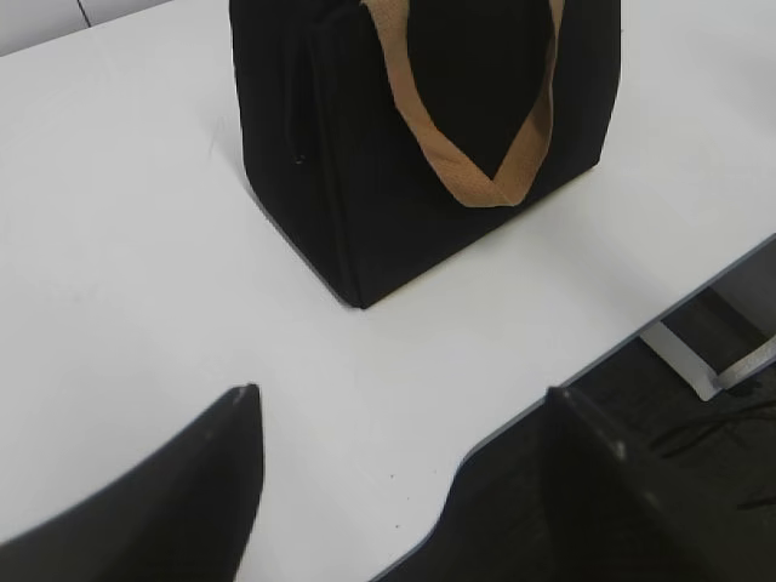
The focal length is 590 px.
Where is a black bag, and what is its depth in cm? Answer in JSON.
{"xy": [365, 182], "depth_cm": 33.8}
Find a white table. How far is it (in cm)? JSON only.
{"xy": [135, 279], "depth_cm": 41.0}
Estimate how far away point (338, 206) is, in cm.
34.6
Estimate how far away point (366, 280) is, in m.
0.38
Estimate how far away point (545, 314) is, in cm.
39.7
